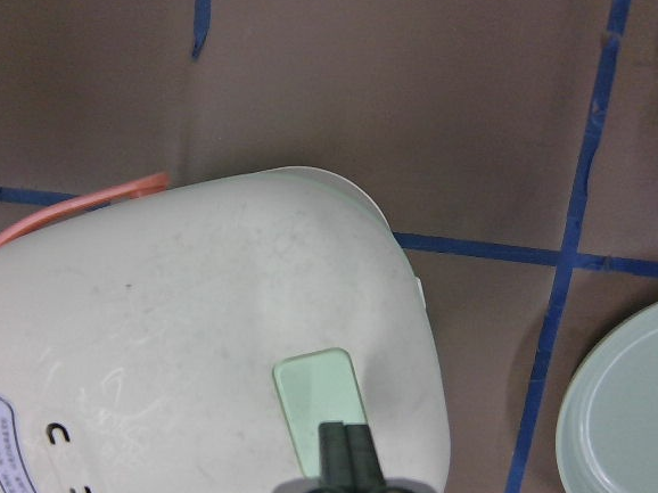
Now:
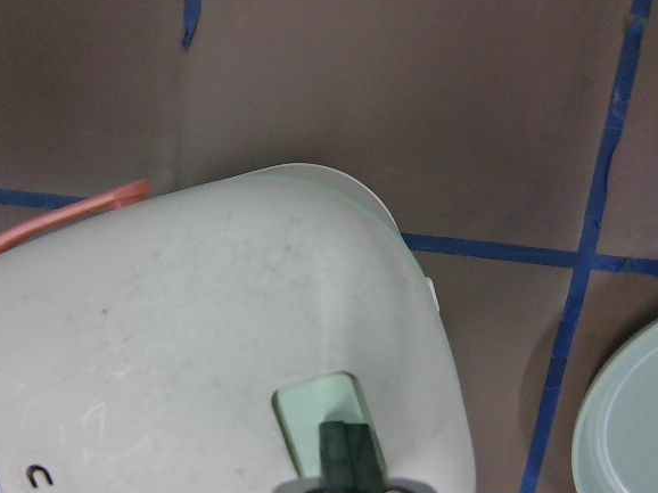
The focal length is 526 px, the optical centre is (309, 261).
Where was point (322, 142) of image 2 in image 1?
[322, 147]
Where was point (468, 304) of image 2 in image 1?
[458, 300]
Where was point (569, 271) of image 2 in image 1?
[553, 269]
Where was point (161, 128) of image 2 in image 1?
[170, 132]
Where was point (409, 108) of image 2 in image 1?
[403, 116]
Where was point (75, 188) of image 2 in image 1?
[88, 188]
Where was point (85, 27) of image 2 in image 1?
[101, 38]
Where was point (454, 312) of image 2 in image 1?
[445, 307]
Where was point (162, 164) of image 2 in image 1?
[171, 166]
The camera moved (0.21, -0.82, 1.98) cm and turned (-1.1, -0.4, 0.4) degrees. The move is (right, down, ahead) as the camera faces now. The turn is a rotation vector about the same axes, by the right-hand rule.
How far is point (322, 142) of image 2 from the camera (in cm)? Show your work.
In image 1: (322, 147)
Lens distortion: small
Corrected for the turn = (322, 147) rotated by (1.1, 0.4, -0.4) degrees = (325, 136)
Shift in y = 136 − 142 = -6 px, too small to triangulate
Estimated depth ≈ 31.0 cm
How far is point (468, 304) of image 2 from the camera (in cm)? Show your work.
In image 1: (458, 300)
Lens distortion: small
Corrected for the turn = (458, 300) rotated by (1.1, 0.4, -0.4) degrees = (462, 289)
Shift in y = 289 − 304 = -15 px
Pixels from centre = 289 − 261 = 28 px
Depth = (focal length × move down − pixels from centre × move ahead) ÷ shift = (526 × (-0.82) − 28 × 1.98) ÷ (-15) = (-431.32 − 55.44) ÷ (-15) = -486.76 ÷ (-15) = 32.5 cm
